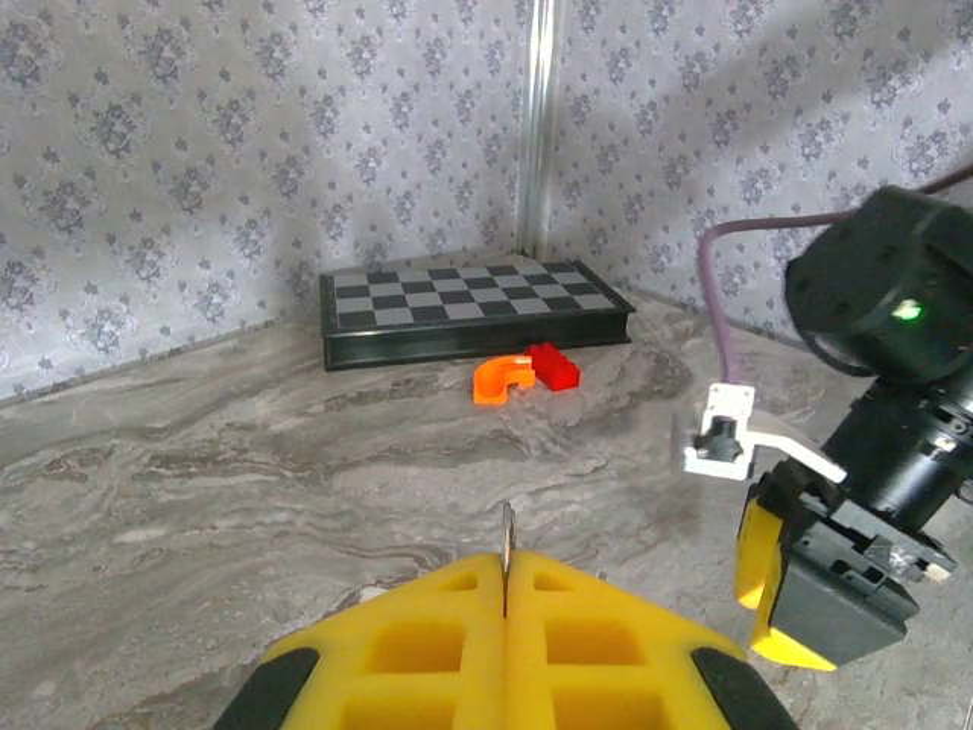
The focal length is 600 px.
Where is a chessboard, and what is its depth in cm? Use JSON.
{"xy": [411, 315], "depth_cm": 66.4}
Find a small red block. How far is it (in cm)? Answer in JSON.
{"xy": [555, 371], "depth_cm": 61.0}
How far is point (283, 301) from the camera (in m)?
0.76
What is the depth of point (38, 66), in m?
0.52
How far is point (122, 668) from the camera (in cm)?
33.1
